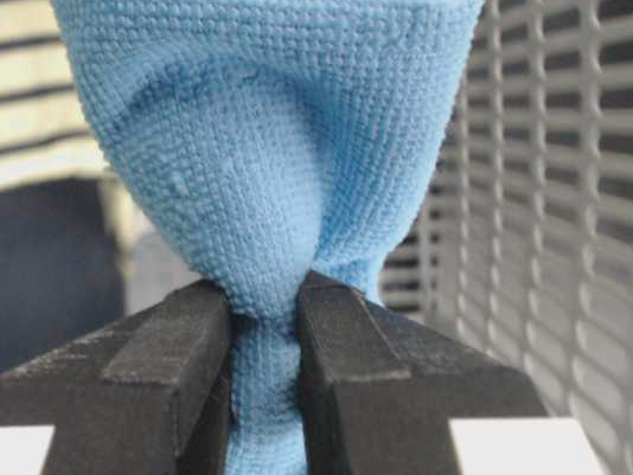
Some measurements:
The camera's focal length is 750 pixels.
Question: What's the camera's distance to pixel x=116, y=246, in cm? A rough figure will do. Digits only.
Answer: 34

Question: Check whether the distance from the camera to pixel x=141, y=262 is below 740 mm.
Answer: Yes

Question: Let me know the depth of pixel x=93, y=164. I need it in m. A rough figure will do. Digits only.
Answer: 0.29

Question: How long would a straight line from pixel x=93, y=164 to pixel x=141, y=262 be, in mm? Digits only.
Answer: 63

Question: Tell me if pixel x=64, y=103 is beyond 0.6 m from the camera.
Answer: No

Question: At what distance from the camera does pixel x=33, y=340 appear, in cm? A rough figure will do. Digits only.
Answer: 34

